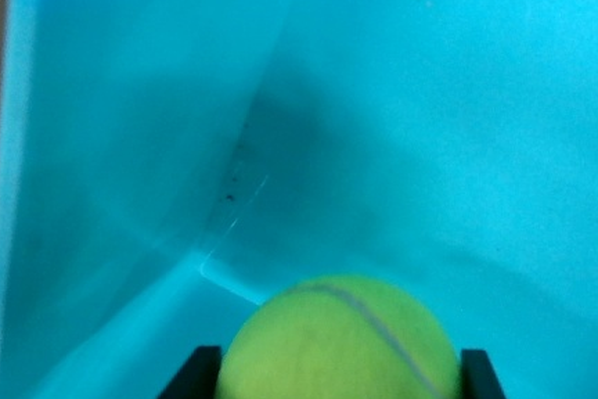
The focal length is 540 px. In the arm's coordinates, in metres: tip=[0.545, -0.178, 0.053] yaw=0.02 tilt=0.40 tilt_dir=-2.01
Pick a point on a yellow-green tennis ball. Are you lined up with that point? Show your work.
Yellow-green tennis ball: at (338, 388)
Spot straight below the gripper: (375, 267)
Gap right in the image: about 0.005 m (measured in the arm's xy plane; from this camera angle, the point appears left of the landing spot)
Gap up in the image: about 0.022 m (measured in the arm's xy plane; from this camera angle, the point appears below the landing spot)
Image right, in the arm's axes = (cos(yaw), sin(yaw)) = (cos(0.02), sin(0.02)) = (1.000, 0.020)
Image up, in the arm's axes = (-sin(yaw), cos(yaw)) = (-0.020, 1.000)
Move = gap right * image right + gap up * image up = 0.005 * (1.000, 0.020) + 0.022 * (-0.020, 1.000) = (0.005, 0.022) m
New position = tip + move = (0.545, -0.178) + (0.005, 0.022) = (0.550, -0.156) m
Length of the move = sqrt(0.005^2 + 0.022^2) = 0.023 m
Lined up (within 0.02 m)? 0.023 >= 0.02, so no
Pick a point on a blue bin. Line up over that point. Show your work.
Blue bin: at (504, 79)
Spot straight below the gripper: (375, 267)
Gap right in the image: about 0.043 m
Gap up in the image: about 0.077 m
Image right, in the arm's axes = (cos(yaw), sin(yaw)) = (cos(0.02), sin(0.02)) = (1.000, 0.020)
Image up, in the arm's axes = (-sin(yaw), cos(yaw)) = (-0.020, 1.000)
Move = gap right * image right + gap up * image up = 0.043 * (1.000, 0.020) + 0.077 * (-0.020, 1.000) = (0.041, 0.078) m
New position = tip + move = (0.545, -0.178) + (0.041, 0.078) = (0.586, -0.100) m
Length of the move = sqrt(0.041^2 + 0.078^2) = 0.088 m
Lined up before moving (within 0.02 m)? 0.088 >= 0.02, so no
